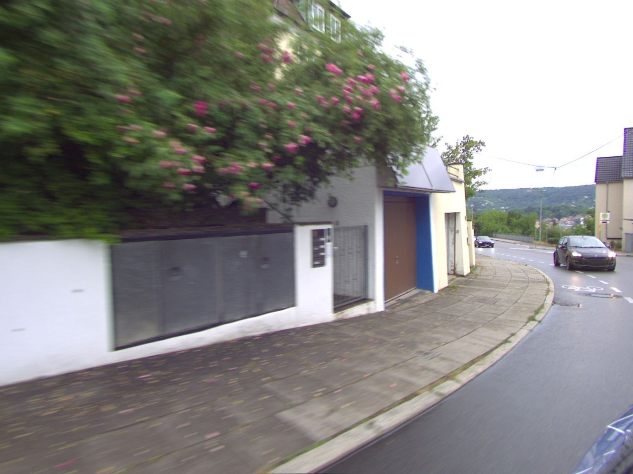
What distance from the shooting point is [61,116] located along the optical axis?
3.12 metres

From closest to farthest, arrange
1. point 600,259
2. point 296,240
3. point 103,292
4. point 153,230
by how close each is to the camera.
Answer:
1. point 103,292
2. point 153,230
3. point 296,240
4. point 600,259

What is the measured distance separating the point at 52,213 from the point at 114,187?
60 cm

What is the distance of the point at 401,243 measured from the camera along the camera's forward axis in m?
9.04

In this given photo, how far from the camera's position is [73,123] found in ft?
10.5

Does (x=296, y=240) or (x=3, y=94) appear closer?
(x=3, y=94)

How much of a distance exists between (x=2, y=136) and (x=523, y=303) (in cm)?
914

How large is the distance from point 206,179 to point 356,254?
11.2ft

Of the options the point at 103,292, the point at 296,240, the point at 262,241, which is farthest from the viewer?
the point at 296,240

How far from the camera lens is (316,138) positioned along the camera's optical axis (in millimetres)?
4506

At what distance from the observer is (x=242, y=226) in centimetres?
506

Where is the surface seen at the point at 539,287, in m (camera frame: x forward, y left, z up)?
(10.99, -6.10, -1.33)

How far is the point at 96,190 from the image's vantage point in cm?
376

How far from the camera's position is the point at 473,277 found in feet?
41.9

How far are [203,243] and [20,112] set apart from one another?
2.26 m

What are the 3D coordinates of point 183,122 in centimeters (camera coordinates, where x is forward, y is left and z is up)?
(368, 126, 105)

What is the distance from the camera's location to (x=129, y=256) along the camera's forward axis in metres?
4.09

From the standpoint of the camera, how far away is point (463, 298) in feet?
29.5

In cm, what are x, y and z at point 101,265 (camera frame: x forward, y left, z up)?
(392, 219, -28)

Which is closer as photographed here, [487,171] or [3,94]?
[3,94]

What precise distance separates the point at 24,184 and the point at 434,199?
8.49 metres

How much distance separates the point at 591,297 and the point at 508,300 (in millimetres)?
2396

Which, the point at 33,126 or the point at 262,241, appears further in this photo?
the point at 262,241
